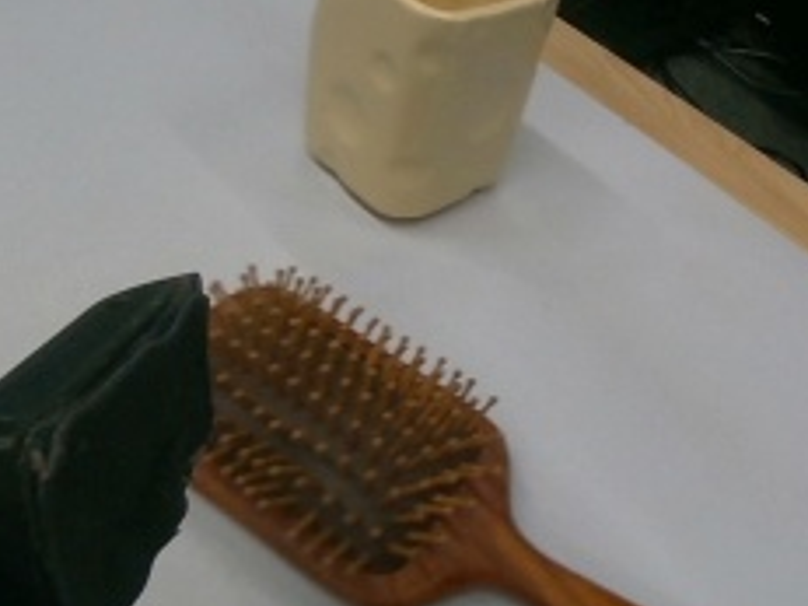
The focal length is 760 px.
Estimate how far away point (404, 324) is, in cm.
32.0
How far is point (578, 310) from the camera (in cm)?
34.7
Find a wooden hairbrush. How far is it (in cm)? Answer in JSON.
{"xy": [355, 460], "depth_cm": 24.0}
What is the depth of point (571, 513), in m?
0.27
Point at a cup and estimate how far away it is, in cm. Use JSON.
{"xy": [410, 82], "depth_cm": 30.0}
